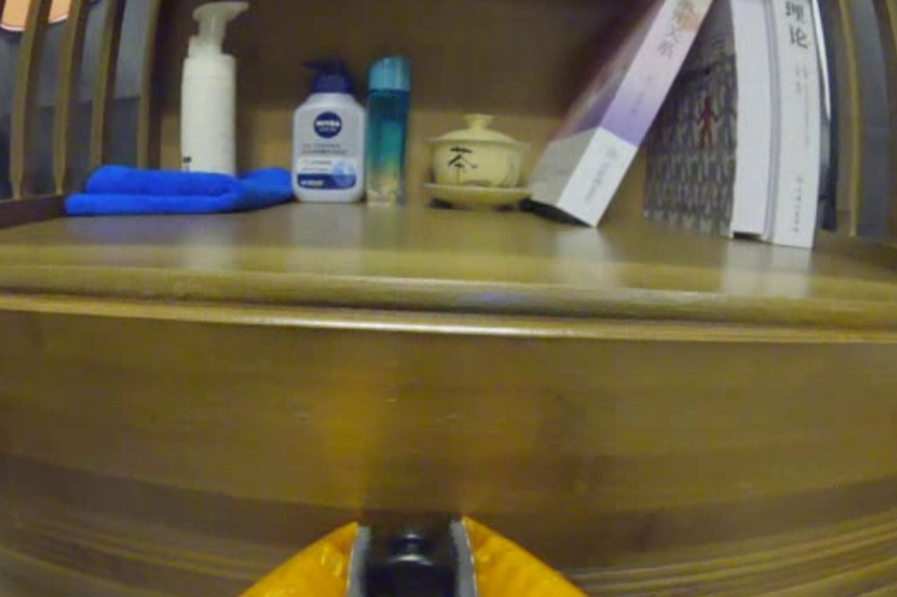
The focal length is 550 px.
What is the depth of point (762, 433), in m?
0.119
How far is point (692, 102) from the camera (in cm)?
36.4
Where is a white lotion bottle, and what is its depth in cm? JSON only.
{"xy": [330, 138], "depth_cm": 44.8}
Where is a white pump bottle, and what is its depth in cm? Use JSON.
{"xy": [210, 91], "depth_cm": 41.8}
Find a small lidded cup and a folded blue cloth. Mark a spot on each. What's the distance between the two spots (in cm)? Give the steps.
Small lidded cup: pixel (477, 158), depth ≈ 42.0 cm
Folded blue cloth: pixel (177, 189), depth ≈ 34.4 cm
Gap across the image ≈ 21.6 cm
Depth gap = 42.0 − 34.4 = 7.6 cm
Distance = √(gap across the image² + depth gap²) = √(21.6² + 7.6²) = 22.9 cm
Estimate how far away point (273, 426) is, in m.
0.121
